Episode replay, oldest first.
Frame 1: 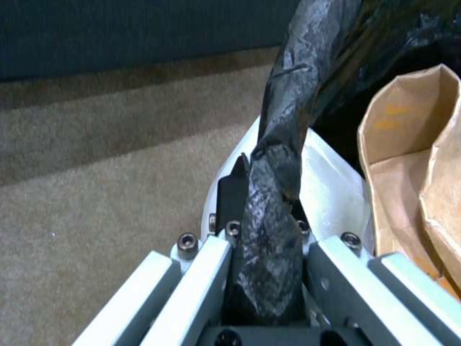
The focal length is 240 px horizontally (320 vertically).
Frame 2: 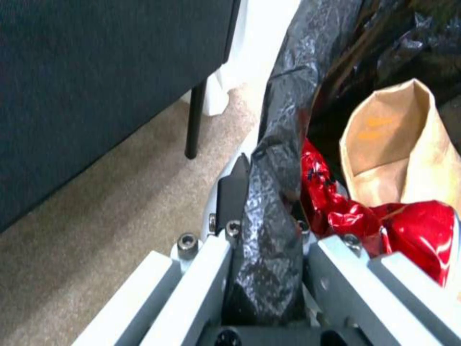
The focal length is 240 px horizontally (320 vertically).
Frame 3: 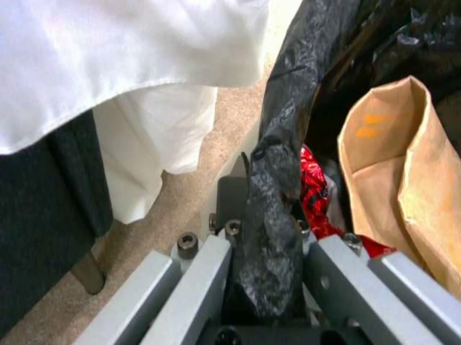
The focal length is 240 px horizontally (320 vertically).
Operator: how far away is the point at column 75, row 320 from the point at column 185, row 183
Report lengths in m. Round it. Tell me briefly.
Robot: approx 0.23 m
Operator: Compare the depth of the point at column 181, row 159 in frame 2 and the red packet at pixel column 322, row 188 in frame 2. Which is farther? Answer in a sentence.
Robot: The point at column 181, row 159 in frame 2 lies farther out.
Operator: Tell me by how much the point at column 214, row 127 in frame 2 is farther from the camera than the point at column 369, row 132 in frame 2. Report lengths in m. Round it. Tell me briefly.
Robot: 0.38 m farther.
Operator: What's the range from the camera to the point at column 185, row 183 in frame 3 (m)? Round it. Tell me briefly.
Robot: 0.45 m, roughly.
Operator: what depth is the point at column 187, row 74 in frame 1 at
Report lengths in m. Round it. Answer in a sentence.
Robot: The camera is 0.57 m from the point at column 187, row 74 in frame 1.
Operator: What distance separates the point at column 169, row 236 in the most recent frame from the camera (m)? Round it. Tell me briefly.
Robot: Close to 0.40 m.
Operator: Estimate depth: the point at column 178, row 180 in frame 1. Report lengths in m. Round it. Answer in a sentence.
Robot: I'd estimate 0.47 m.
